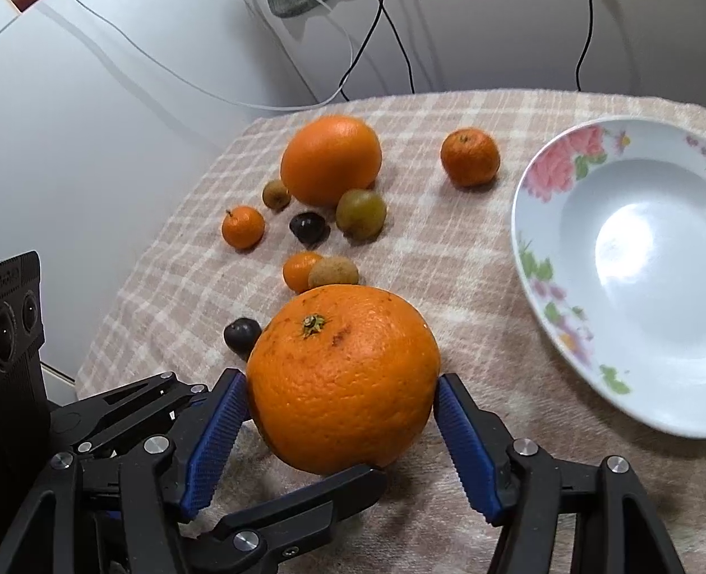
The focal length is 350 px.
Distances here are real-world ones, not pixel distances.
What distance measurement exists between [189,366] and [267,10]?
1.812ft

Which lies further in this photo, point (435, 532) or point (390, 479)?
point (390, 479)

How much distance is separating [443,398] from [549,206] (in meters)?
0.111

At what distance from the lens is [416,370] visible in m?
0.104

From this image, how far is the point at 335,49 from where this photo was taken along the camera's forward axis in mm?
462

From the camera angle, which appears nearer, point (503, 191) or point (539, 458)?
point (539, 458)

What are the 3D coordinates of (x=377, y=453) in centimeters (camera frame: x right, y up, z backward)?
(0.8, -5.2, -10.0)

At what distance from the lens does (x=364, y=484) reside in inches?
3.64

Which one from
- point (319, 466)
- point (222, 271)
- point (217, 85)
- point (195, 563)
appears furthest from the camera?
point (217, 85)

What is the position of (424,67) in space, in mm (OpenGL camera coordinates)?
(110, 325, -428)

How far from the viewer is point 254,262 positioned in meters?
0.267

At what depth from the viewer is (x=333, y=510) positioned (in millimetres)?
85

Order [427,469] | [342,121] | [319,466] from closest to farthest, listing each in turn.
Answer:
[319,466], [427,469], [342,121]

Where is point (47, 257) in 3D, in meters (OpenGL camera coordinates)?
(-0.368, 0.037, -0.293)

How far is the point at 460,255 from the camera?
187mm

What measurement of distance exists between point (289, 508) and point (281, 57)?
64.0cm

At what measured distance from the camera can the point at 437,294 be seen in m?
0.179

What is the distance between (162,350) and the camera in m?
0.252

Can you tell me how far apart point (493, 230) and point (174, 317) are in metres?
0.259

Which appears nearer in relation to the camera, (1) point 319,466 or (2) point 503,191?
(1) point 319,466

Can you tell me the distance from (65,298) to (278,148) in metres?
0.329

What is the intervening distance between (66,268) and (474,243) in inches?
17.37

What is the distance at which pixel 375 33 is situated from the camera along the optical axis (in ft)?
1.337
